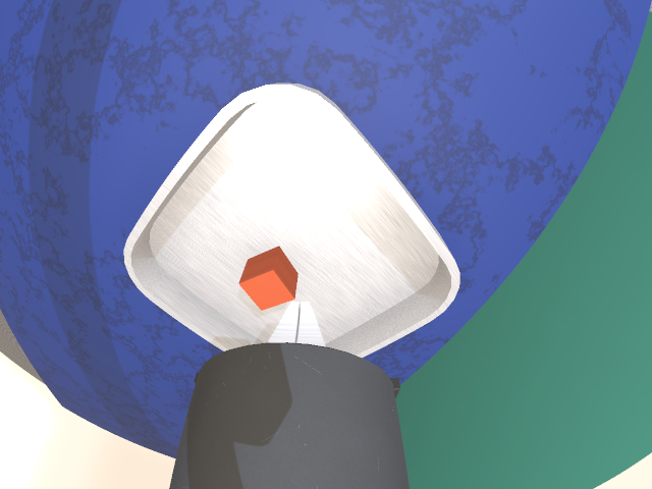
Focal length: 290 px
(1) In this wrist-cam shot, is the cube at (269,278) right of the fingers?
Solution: no
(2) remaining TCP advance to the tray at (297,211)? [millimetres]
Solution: The forward offset of the tray at (297,211) from the gripper's fingertips along the gripper's axis is 69 mm.
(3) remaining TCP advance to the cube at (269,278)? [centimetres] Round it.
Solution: Projected onto the approach axis, the distance from the fingertips to the cube at (269,278) comes to 4 cm.
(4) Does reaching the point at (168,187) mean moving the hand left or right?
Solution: To reach the point at (168,187), the hand has to go left.
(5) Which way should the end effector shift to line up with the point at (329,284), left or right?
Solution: With the gripper as reference, the point at (329,284) sits to the right.
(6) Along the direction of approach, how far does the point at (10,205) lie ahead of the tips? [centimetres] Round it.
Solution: Counting only the direction the gripper points, the point at (10,205) is ahead of the jaw tips by 8 cm.
